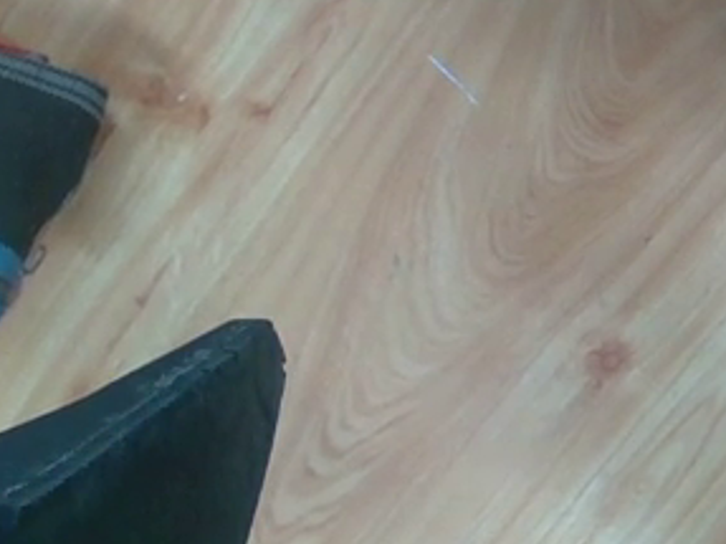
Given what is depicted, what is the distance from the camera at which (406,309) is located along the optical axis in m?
0.369

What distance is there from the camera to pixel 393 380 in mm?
373

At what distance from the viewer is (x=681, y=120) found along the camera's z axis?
0.337 meters

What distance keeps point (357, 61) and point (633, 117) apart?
0.092 m

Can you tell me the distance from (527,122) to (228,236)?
108mm

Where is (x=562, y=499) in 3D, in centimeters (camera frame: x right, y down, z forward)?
(6.7, 7.5, 36.1)

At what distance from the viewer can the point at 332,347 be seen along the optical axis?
37.7 centimetres

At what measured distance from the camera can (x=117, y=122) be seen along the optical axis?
39.0 centimetres

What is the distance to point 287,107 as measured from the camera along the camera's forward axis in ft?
1.223

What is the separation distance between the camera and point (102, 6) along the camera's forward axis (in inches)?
15.23

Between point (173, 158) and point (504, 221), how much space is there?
11.4 centimetres

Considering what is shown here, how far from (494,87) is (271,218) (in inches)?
3.41

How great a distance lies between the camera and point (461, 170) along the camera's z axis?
0.359 meters

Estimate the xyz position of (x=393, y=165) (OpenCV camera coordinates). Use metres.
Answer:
(0.011, -0.035, 0.365)

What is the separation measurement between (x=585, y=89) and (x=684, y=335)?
86 millimetres

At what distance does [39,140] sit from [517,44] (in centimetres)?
14.4

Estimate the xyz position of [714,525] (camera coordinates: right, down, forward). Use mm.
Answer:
(115, 84, 348)

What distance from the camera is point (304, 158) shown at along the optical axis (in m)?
0.373
